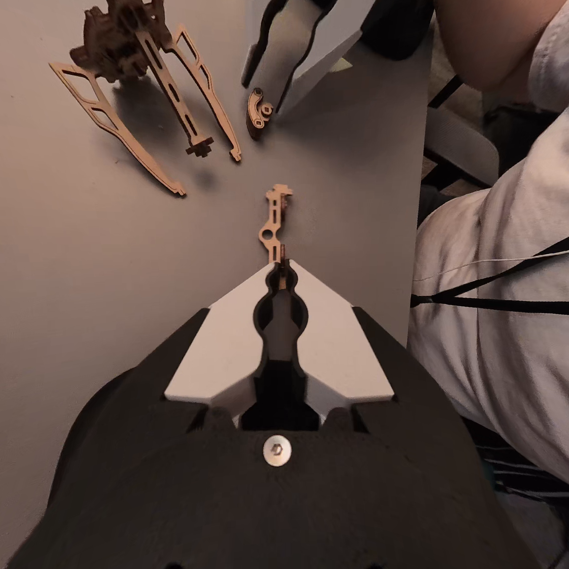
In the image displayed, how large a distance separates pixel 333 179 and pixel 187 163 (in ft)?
0.361

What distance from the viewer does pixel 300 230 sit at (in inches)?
7.00

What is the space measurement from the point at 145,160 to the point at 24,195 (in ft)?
0.210

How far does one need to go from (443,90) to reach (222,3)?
2.384ft

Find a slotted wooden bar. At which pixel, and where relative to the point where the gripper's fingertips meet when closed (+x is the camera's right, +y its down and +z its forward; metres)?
(274,224), offset (-0.006, -0.027, 0.012)

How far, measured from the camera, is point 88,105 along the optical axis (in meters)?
0.124

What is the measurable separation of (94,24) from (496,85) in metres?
0.415

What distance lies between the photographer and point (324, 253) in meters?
0.182

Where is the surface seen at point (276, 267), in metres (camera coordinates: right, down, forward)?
(-0.004, -0.009, 0.126)

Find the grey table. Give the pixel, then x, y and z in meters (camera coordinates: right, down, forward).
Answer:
[92, 277], at (-0.107, -0.004, 0.132)

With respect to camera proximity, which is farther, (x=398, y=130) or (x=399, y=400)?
(x=398, y=130)

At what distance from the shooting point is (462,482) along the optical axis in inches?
1.91

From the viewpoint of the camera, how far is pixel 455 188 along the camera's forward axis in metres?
1.148

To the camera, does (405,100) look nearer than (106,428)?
No

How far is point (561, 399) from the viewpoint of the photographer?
171 mm

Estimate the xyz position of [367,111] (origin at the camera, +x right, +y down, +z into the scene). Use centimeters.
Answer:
(7.4, -15.6, 21.5)

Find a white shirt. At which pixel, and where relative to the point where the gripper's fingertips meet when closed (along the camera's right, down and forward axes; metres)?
(495, 344), offset (0.191, 0.068, 0.063)

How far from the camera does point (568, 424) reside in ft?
0.547

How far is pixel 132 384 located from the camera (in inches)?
2.66

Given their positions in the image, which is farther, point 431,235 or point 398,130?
point 431,235
